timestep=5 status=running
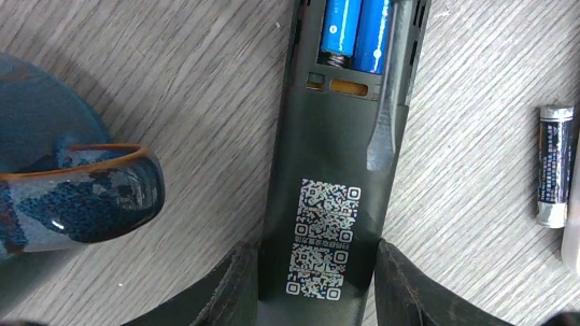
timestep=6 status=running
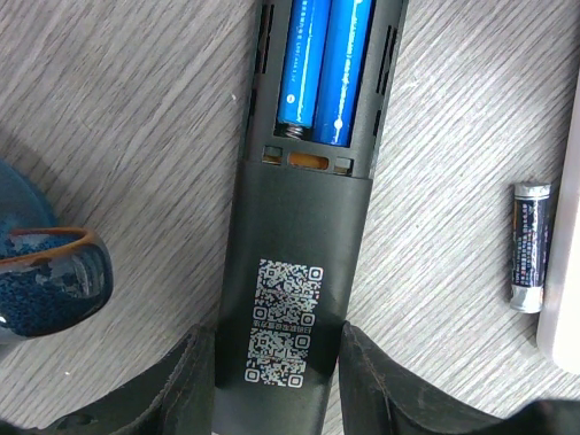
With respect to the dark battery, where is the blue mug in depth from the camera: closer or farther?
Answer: closer
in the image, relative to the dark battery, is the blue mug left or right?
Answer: left
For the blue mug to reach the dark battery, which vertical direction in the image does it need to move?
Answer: up
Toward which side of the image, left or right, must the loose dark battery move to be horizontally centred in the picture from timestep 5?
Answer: left
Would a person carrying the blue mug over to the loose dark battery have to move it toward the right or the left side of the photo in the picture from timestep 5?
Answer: right
